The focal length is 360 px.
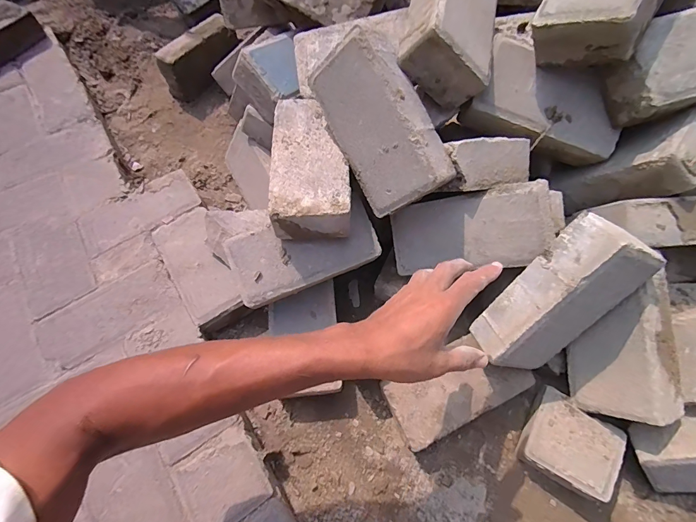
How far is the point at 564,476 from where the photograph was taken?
18.04 inches

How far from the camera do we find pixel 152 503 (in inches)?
17.87

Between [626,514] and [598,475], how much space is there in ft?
0.358

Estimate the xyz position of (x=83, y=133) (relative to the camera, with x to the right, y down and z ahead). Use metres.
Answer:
(-0.544, -0.263, 0.736)

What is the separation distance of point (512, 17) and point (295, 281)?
51.7cm

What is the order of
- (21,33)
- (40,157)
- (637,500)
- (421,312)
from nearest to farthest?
(421,312) < (637,500) < (40,157) < (21,33)

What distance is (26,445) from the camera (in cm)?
22.4

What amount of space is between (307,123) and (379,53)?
5.58 inches

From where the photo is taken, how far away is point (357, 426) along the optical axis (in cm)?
55.0

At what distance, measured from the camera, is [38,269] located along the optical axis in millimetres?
611

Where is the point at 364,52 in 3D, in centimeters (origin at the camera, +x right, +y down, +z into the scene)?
(1.9, -24.0, 41.3)

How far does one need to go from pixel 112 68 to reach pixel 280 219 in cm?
79.7

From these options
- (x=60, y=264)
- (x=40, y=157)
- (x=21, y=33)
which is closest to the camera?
(x=60, y=264)

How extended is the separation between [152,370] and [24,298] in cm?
48.4

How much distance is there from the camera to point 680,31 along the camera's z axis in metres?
0.412

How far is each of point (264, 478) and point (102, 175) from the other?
61.8 centimetres

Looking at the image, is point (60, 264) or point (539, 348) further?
point (60, 264)

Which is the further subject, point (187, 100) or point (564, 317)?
point (187, 100)

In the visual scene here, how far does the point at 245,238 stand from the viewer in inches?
19.58

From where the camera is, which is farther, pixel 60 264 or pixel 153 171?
pixel 153 171

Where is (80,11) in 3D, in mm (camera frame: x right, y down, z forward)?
(-739, -690, 988)

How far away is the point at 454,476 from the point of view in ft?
1.701

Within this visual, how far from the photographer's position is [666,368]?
0.421 m
